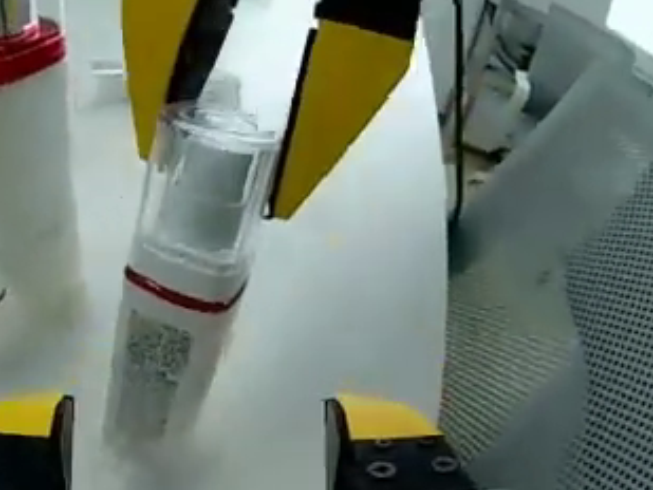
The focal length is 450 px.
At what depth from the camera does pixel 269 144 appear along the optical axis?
92mm

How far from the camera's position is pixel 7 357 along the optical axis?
15.3cm

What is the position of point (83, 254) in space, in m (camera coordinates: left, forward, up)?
(0.124, 0.207, -0.007)

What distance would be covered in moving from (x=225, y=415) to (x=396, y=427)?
0.334 ft

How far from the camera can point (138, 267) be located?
0.319 ft

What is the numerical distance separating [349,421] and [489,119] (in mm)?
2040

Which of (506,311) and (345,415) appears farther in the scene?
(506,311)

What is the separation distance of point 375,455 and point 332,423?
22 mm

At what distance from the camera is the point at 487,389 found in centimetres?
21.9

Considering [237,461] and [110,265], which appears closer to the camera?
[237,461]

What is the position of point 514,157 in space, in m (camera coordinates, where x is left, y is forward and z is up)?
(-0.144, 0.310, 0.059)

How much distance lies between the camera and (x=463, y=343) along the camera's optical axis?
0.251 meters

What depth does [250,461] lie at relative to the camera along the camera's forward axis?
165mm

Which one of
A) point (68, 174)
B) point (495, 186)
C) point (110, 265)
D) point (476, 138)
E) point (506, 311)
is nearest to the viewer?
point (68, 174)

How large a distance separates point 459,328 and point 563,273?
71mm

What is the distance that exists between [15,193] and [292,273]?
15.1 cm

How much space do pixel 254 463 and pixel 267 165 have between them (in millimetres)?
128

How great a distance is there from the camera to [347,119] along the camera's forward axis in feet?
0.296

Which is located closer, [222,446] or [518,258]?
[222,446]

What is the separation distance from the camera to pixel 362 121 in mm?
91

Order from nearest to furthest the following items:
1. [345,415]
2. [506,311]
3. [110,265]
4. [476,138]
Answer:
[345,415], [110,265], [506,311], [476,138]

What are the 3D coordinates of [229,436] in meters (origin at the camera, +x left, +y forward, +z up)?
(0.036, 0.170, -0.080)

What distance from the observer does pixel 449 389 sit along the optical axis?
0.755 feet
